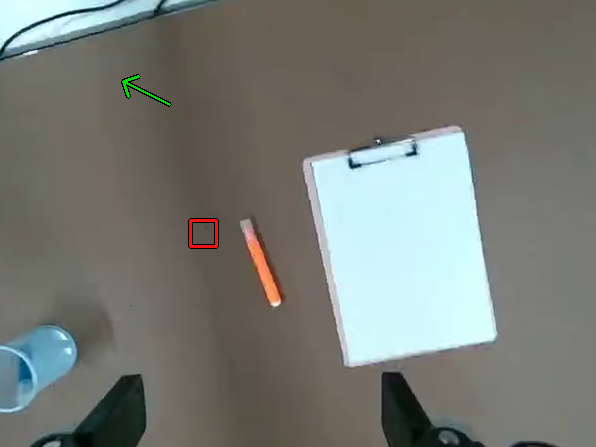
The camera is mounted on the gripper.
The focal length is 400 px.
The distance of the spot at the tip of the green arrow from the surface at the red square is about 24.6 cm.
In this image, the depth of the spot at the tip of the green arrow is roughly 57.5 cm.
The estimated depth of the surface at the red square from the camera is 58.4 cm.
